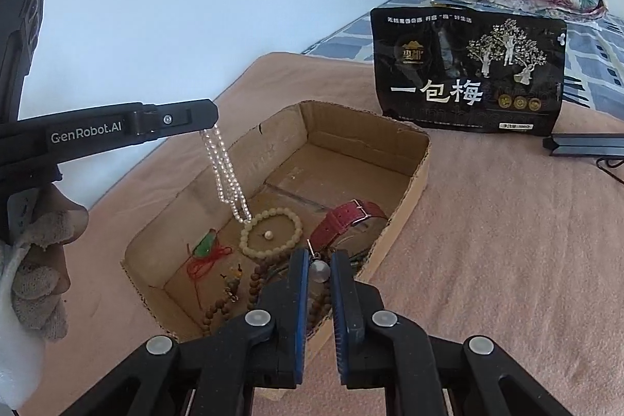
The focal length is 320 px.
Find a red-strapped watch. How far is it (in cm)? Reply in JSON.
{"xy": [355, 211], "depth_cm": 23.0}
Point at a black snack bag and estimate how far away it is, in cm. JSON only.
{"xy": [449, 67], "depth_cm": 32.8}
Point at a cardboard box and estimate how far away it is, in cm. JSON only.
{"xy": [312, 157], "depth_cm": 36.9}
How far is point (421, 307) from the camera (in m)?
0.221
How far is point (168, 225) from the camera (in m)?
0.268
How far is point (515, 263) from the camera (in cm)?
22.5
